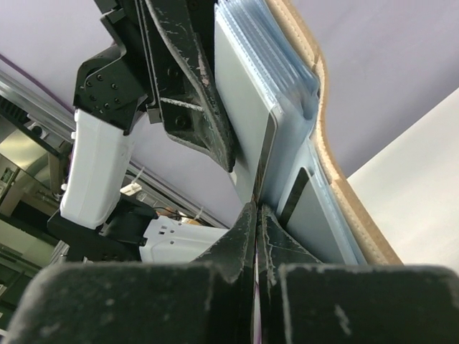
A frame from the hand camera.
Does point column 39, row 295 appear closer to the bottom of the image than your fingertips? Yes.
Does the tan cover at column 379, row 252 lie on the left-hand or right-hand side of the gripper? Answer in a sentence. Relative to the gripper, the tan cover at column 379, row 252 is on the right.
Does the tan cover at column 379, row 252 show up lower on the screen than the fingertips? Yes.
